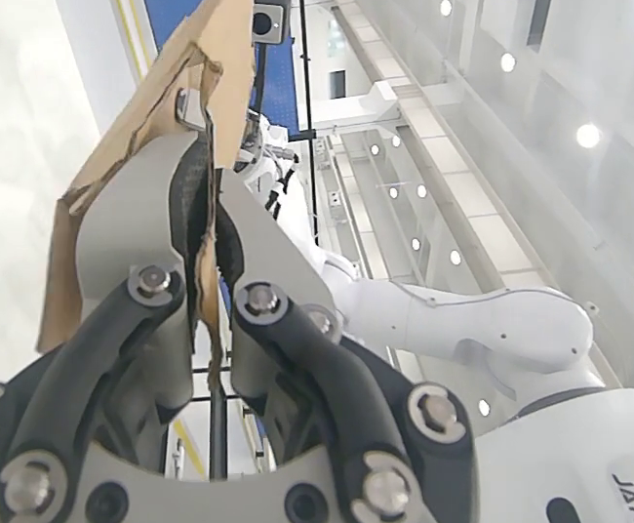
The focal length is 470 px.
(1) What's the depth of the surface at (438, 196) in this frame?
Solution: 646.0 centimetres
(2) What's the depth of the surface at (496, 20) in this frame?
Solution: 553.9 centimetres
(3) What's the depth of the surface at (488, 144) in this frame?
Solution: 614.4 centimetres
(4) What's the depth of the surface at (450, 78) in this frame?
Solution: 650.2 centimetres
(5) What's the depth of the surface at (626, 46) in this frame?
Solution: 429.4 centimetres
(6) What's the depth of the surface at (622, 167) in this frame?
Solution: 472.5 centimetres
